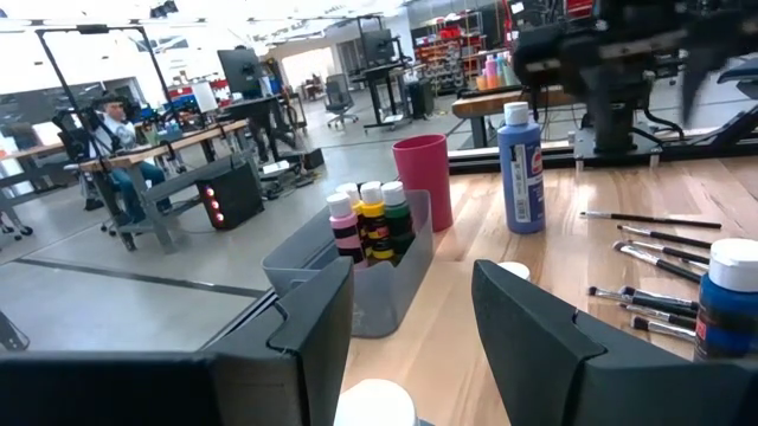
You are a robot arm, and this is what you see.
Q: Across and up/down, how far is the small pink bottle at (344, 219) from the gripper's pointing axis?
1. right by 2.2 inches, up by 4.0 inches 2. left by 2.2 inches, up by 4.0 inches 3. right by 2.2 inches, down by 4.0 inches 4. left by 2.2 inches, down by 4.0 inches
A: 4
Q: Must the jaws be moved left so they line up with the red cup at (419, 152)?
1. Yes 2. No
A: 2
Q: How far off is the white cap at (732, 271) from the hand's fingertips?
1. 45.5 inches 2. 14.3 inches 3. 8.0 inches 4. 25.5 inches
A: 3
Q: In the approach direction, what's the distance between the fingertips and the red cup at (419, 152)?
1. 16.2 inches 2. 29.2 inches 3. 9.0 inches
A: 1
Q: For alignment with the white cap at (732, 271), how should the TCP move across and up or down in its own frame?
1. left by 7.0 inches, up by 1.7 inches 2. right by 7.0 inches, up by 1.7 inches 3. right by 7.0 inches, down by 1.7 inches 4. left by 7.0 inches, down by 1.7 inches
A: 3
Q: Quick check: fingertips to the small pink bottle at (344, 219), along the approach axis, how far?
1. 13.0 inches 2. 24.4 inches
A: 1
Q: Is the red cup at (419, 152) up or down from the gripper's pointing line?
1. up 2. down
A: 2
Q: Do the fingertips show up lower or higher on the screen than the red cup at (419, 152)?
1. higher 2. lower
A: 2
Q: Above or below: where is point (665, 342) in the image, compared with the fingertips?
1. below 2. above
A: 1
